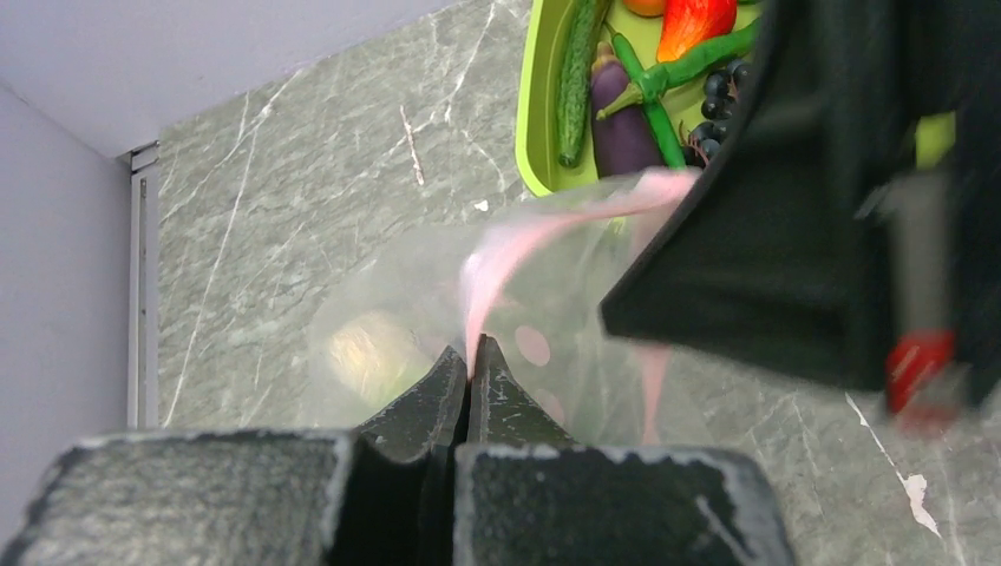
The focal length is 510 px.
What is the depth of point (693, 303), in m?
0.143
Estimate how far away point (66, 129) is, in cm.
55.3
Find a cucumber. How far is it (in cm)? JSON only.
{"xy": [575, 53], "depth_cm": 44.3}
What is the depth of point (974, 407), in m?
0.090
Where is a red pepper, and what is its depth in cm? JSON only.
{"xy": [704, 22], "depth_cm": 41.8}
